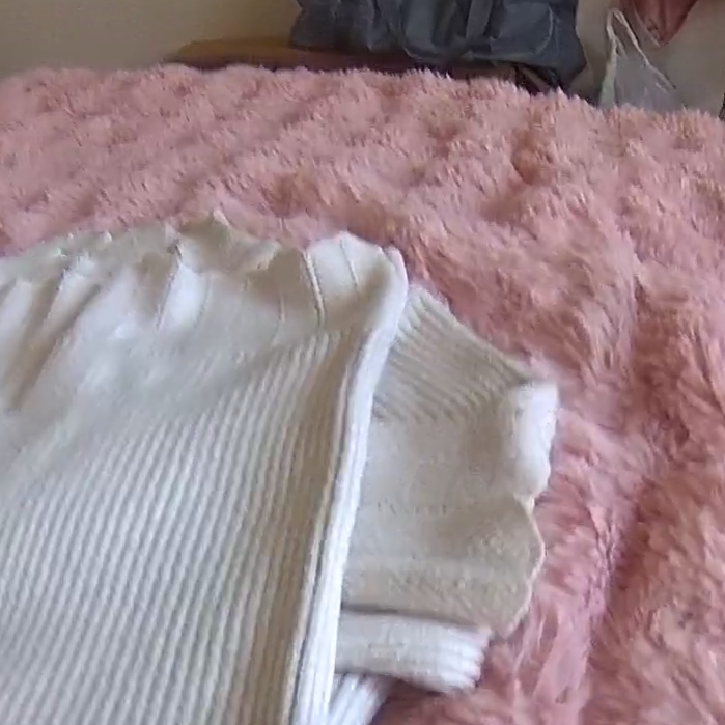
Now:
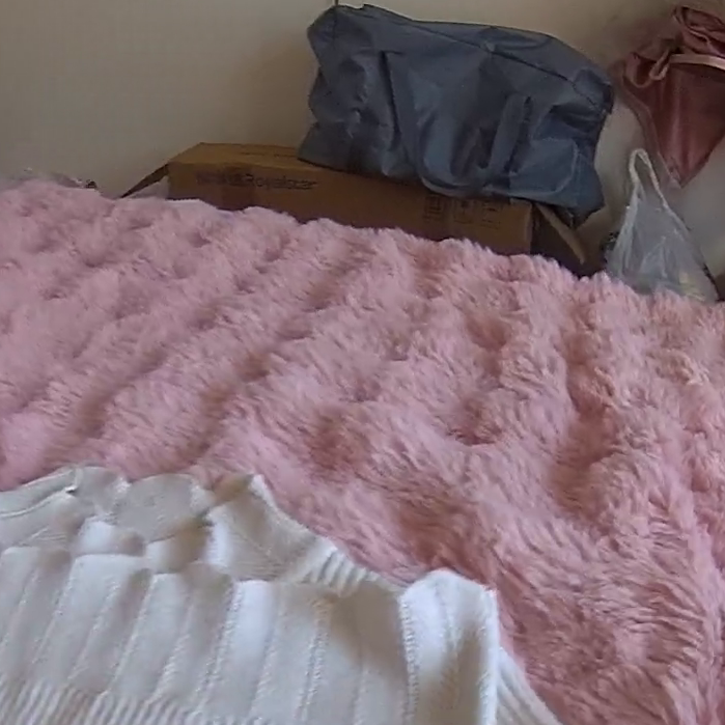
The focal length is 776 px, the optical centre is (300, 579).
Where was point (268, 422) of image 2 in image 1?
[233, 188]
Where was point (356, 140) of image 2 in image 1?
[339, 20]
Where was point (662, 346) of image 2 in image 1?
[611, 138]
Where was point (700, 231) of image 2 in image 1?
[685, 87]
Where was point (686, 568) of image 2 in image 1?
[601, 249]
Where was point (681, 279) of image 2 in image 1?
hidden
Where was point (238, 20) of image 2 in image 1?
out of view
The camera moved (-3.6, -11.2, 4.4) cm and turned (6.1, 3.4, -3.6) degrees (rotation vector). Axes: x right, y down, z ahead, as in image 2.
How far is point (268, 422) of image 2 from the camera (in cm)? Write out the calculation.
In image 1: (233, 188)
Lens distortion: too large to triangulate
Depth by eye ≈ 40.3 cm
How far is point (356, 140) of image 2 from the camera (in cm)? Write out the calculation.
In image 1: (339, 20)
Lens distortion: too large to triangulate
Depth by eye ≈ 114.3 cm
